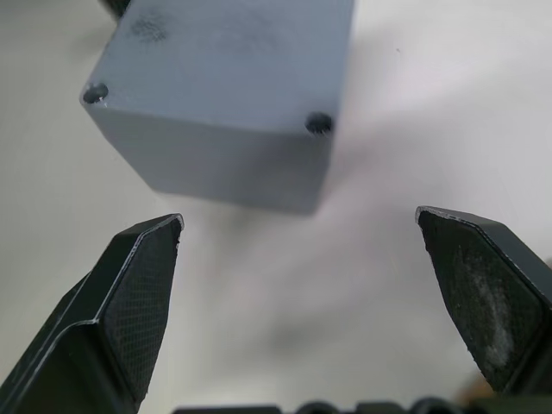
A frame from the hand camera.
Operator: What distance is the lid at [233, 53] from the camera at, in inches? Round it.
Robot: Approx. 4 inches
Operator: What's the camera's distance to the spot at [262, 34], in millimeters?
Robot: Approx. 109 millimeters
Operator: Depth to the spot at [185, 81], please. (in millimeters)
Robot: Approx. 102 millimeters
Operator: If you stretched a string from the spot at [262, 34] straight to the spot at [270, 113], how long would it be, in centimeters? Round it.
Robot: Approx. 3 centimeters
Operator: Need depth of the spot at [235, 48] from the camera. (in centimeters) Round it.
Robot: Approx. 11 centimeters
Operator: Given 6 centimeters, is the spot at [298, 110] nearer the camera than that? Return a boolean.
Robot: False
